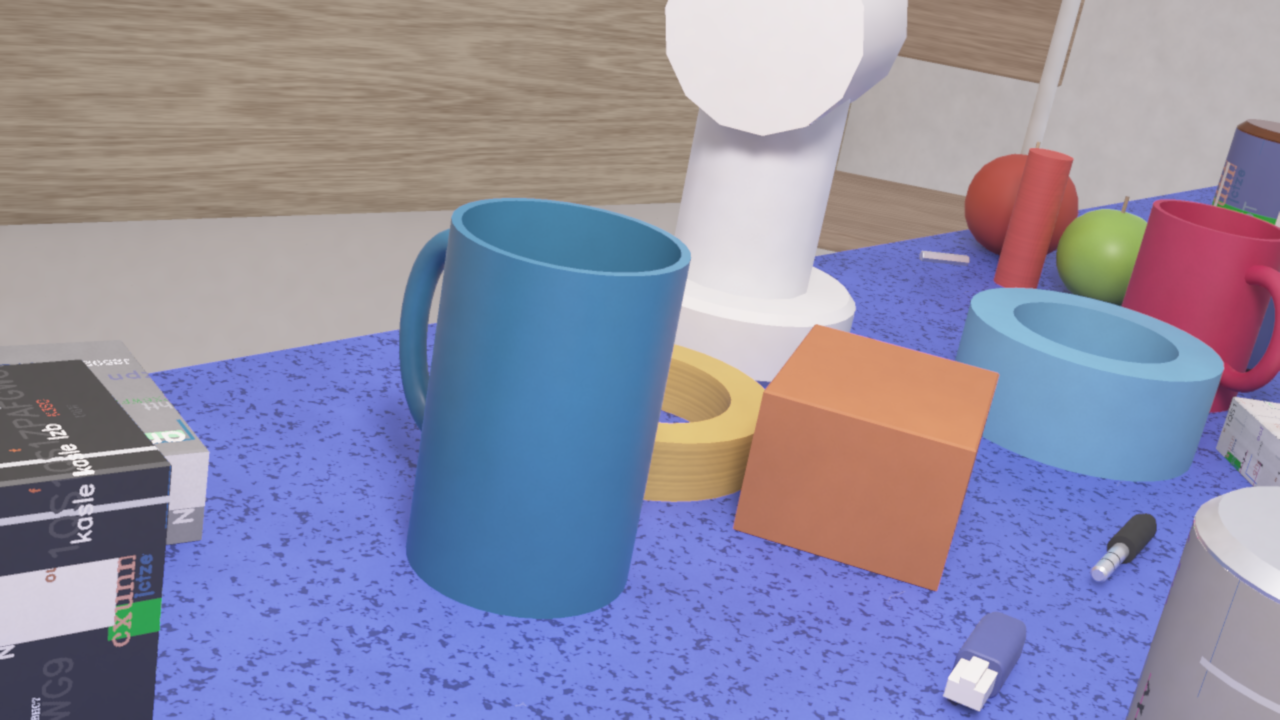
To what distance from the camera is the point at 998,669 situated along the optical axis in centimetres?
46.1

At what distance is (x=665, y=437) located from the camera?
0.550 m

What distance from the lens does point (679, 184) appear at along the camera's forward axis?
3.958 meters

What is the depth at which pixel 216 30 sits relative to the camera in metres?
3.006

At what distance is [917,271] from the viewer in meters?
0.921

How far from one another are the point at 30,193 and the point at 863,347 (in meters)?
2.653

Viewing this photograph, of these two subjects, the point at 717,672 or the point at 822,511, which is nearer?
the point at 717,672

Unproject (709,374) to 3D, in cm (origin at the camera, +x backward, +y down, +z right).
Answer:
(-62.0, 0.6, 2.9)

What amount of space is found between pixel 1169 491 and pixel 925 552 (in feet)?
0.613

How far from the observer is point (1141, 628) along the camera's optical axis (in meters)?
0.529

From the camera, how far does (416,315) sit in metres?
0.512

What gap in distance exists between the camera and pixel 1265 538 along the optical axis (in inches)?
13.29

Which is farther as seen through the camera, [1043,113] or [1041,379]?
[1043,113]

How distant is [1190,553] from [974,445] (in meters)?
0.165

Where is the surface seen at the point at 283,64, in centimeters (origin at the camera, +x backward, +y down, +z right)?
(-312.4, -61.4, -74.1)

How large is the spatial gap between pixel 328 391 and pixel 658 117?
329.3 centimetres

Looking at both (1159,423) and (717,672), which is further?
(1159,423)
